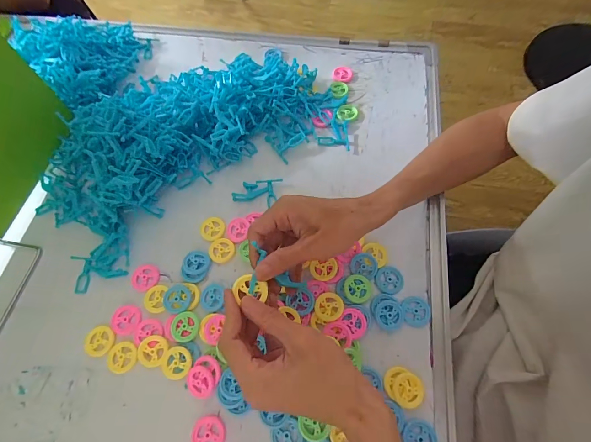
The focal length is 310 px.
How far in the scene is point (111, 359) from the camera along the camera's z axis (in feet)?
1.015

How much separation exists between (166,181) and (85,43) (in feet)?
0.924

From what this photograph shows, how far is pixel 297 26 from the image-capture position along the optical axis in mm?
1307

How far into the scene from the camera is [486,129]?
0.355 meters

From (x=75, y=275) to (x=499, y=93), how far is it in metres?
1.330

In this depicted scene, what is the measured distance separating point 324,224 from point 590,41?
1603 mm

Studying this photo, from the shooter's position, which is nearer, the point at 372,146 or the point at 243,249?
the point at 243,249

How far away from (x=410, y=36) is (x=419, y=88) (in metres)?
0.999

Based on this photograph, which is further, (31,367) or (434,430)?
(31,367)

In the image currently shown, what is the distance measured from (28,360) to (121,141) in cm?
24.7

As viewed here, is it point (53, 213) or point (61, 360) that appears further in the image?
point (53, 213)

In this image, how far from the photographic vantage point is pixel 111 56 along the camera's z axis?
46.9 cm

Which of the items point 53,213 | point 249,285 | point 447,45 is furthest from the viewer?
point 447,45

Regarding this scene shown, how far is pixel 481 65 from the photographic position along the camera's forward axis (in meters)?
1.165

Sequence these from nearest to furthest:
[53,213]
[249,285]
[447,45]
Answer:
1. [249,285]
2. [53,213]
3. [447,45]

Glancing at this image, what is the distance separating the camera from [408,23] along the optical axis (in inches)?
50.51

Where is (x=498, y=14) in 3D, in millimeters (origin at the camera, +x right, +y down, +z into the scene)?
(814, -828, 1238)

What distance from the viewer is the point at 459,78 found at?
112.5 centimetres

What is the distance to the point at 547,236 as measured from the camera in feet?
1.036

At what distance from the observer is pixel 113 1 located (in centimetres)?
130.0

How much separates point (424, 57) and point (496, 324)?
0.394 meters

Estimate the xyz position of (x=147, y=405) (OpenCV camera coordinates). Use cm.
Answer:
(-18.7, 23.4, 39.1)

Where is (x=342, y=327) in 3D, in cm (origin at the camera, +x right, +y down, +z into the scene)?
(4.7, 10.7, 30.9)
